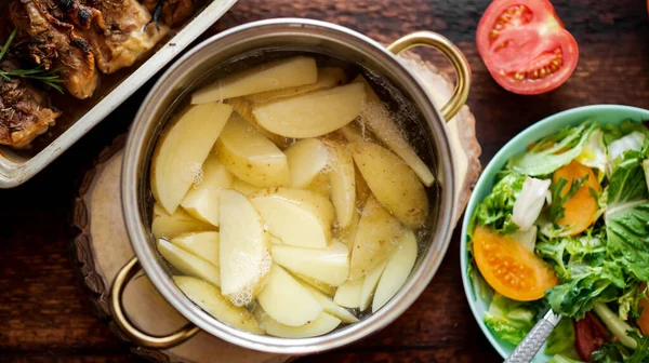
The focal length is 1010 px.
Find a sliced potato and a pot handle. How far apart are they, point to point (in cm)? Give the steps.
Sliced potato: at (261, 80), depth ≈ 66.9 cm
Pot handle: at (130, 326), depth ≈ 63.5 cm
Gap in the image plane ≈ 17.8 cm
Depth gap = 66.9 − 63.5 = 3.4 cm
Total distance = √(gap in the image plane² + depth gap²) = √(17.8² + 3.4²) = 18.1 cm
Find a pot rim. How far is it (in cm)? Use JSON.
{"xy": [264, 339], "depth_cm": 63.9}
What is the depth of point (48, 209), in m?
0.740
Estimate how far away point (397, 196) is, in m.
0.671
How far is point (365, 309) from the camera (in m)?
0.664
